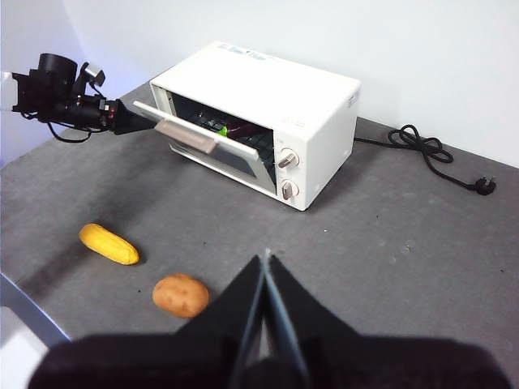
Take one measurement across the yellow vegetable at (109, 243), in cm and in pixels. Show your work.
True span ≈ 4.2 cm
Endpoints: (103, 255), (115, 234)
Apparent span = √((115 - 103)² + (255 - 234)²) = 24 px
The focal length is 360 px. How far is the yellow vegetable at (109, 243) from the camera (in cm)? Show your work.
Depth = focal length · true span / apparent span = 360 · 4.2 / 24 = 63.0 cm
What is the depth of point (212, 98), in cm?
66.2
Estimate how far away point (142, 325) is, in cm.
58.5
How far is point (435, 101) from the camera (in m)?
0.805
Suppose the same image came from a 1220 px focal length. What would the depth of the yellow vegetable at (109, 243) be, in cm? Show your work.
Depth = focal length · true span / apparent span = 1220 · 4.2 / 24 = 213.5 cm
